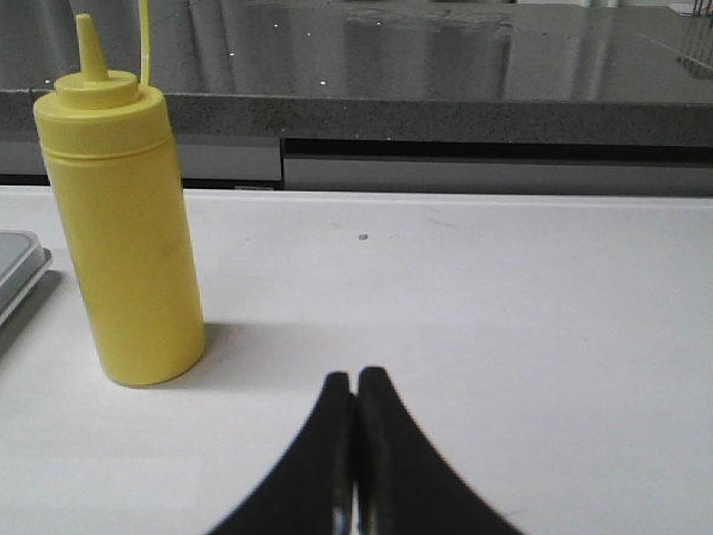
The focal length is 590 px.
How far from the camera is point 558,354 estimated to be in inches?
14.78

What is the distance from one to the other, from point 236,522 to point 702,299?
17.65 inches

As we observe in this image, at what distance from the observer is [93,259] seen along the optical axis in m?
0.30

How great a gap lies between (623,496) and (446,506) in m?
0.26

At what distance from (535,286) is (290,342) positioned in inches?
7.45

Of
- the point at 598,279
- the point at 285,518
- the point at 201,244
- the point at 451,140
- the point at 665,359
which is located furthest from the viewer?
the point at 451,140

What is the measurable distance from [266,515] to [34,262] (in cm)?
40.1

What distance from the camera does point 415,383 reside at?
13.87 inches

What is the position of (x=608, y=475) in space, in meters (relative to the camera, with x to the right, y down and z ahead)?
(0.125, 0.103, 0.298)

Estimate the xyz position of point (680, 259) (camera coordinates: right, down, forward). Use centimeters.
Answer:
(26.0, -0.7, 47.7)

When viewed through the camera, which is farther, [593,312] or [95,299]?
[593,312]

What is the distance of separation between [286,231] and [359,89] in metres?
0.16

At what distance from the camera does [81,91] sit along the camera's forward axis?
27.0cm

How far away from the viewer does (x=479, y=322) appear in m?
0.40

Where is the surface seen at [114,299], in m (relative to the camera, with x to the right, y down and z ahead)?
(-0.128, 0.017, 0.314)

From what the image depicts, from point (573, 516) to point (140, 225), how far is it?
9.86 inches

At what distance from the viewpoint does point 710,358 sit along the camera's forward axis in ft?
1.23

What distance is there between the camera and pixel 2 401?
336mm

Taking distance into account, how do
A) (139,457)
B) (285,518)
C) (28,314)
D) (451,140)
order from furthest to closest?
(451,140) → (28,314) → (139,457) → (285,518)

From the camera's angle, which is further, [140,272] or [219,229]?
[219,229]

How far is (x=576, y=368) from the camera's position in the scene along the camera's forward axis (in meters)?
0.37

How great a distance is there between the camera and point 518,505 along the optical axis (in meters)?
0.28

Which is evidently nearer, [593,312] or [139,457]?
[139,457]
